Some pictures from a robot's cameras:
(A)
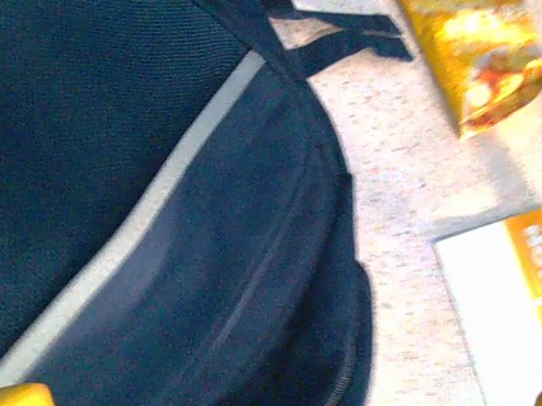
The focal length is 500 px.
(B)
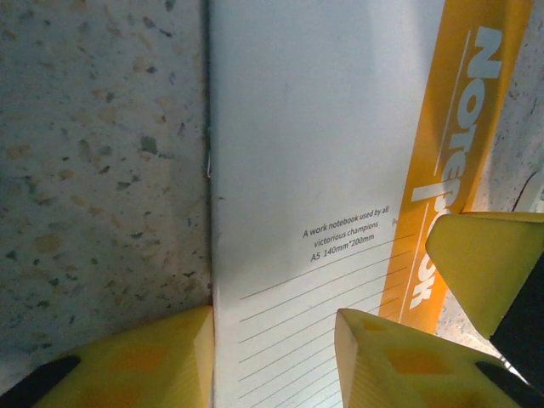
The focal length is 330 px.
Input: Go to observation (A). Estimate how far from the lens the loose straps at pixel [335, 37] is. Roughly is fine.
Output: 37 centimetres
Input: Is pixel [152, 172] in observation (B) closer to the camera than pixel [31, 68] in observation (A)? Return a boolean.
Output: true
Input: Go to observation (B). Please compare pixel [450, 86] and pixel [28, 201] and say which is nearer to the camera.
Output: pixel [28, 201]
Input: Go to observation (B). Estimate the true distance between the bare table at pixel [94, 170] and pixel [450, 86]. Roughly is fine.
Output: 12 centimetres
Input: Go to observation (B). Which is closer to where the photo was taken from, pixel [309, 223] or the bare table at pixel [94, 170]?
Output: the bare table at pixel [94, 170]
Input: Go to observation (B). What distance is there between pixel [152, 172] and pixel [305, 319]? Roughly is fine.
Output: 8 centimetres
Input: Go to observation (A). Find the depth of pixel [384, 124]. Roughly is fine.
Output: 38 centimetres
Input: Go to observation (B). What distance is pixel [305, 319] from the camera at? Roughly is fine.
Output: 12 centimetres
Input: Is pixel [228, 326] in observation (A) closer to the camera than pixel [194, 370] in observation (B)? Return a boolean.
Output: false
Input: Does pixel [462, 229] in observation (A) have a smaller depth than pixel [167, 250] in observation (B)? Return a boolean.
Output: false
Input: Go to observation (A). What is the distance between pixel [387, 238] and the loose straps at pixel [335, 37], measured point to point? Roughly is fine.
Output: 15 centimetres
